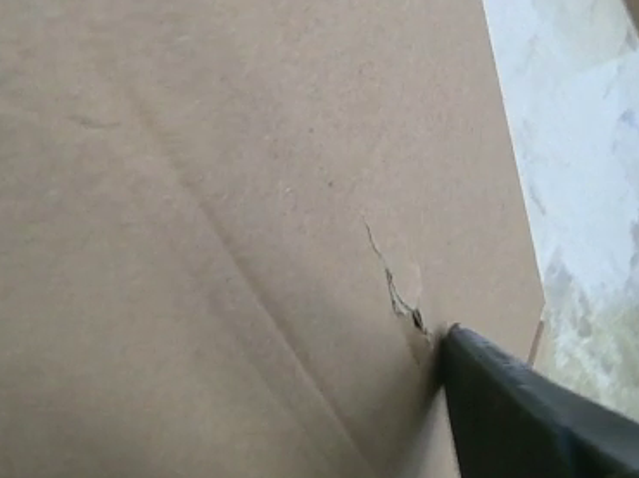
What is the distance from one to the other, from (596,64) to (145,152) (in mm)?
422

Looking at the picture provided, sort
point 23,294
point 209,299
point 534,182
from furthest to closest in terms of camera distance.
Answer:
point 534,182 > point 209,299 > point 23,294

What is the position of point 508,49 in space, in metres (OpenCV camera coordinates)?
(0.096, -0.097, 0.357)

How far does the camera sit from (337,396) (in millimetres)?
111

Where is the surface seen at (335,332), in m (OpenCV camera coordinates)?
(0.003, 0.015, 0.110)

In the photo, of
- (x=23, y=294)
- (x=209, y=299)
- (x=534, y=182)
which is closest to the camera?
(x=23, y=294)

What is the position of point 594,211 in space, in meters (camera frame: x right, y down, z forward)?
(0.154, -0.015, 0.391)

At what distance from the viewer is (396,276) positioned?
0.125 m

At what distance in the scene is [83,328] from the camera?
0.072 m

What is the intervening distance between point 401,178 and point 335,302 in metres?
0.029

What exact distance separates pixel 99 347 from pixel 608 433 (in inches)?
2.56

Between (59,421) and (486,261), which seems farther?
(486,261)

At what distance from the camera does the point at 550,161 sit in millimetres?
363

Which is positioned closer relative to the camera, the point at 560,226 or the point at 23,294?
the point at 23,294

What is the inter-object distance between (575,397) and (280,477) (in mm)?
47

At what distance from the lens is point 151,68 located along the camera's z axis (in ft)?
0.251

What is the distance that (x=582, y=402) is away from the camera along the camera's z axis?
10.4 cm

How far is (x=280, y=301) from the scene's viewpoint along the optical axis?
0.320 feet

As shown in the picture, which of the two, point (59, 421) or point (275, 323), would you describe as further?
point (275, 323)

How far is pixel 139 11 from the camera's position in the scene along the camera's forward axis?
0.245ft

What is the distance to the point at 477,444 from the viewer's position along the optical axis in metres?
0.117

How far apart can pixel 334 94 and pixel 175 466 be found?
59 millimetres

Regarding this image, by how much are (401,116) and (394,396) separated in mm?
51
